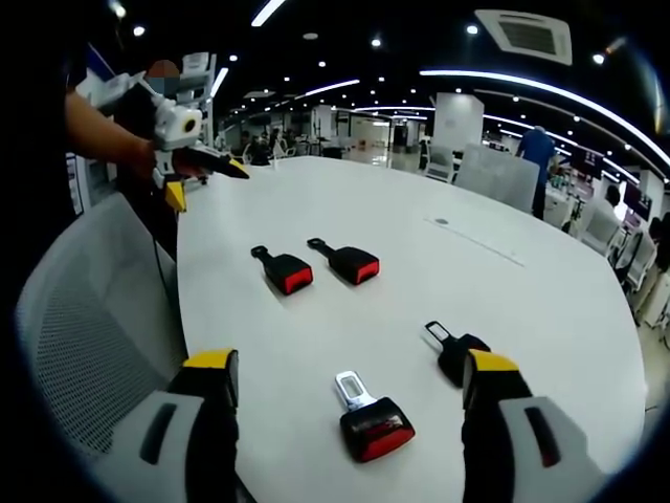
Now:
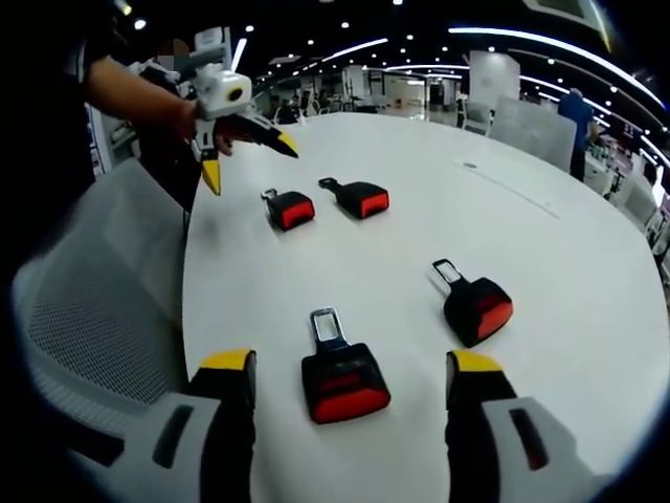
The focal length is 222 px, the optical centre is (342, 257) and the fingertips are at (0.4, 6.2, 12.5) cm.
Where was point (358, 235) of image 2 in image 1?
[355, 301]
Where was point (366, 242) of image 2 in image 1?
[363, 308]
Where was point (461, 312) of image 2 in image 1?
[454, 365]
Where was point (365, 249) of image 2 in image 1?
[365, 315]
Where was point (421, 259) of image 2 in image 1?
[413, 321]
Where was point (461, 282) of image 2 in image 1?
[449, 339]
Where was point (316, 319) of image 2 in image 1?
[340, 381]
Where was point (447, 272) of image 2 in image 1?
[438, 332]
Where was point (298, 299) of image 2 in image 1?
[317, 363]
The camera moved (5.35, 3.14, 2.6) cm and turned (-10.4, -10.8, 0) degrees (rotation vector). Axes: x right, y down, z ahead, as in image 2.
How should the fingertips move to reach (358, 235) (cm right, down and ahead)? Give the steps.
Same point in image 1: (355, 301)
Lens distortion: small
Without the rotation = (355, 301) rotated by (10.4, 10.8, 0) degrees = (397, 261)
Parallax in x = 397 - 358 = 39 px
Pixels from centre = 397 - 342 = 55 px
Depth = (focal length × move right - pixels from centre × move ahead) / parallax = (222 × 5.35 - 55 × 2.6) / 39 = (1187.7 - 143) / 39 = 1044.7 / 39 = 26.8 cm
Right of the camera = (x - centre x) × depth / focal length = (358 - 342) × 26.8 / 222 = 1.9 cm
Down from the camera = (y - centre y) × depth / focal length = (235 - 257) × 26.8 / 222 = -2.7 cm
From the fingertips = (right, down, depth) - fingertips = (1.9, -2.7, 26.8) - (0.4, 6.2, 12.5) = (1.5, -8.9, 14.3) cm
Is that point where the fingertips would close? no
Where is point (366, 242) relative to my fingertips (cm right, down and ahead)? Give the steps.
Same point in image 1: (363, 308)
Lens distortion: small
Without the rotation = (363, 308) rotated by (10.4, 10.8, 0) degrees = (406, 268)
Parallax in x = 406 - 366 = 40 px
Pixels from centre = 406 - 342 = 64 px
Depth = (focal length × move right - pixels from centre × move ahead) / parallax = (222 × 5.35 - 64 × 2.6) / 40 = (1187.7 - 166.4) / 40 = 1021.3 / 40 = 25.5 cm
Right of the camera = (x - centre x) × depth / focal length = (366 - 342) × 25.5 / 222 = 2.8 cm
Down from the camera = (y - centre y) × depth / focal length = (242 - 257) × 25.5 / 222 = -1.7 cm
From the fingertips = (right, down, depth) - fingertips = (2.8, -1.7, 25.5) - (0.4, 6.2, 12.5) = (2.4, -7.9, 13.0) cm
Is that point where the fingertips would close? no
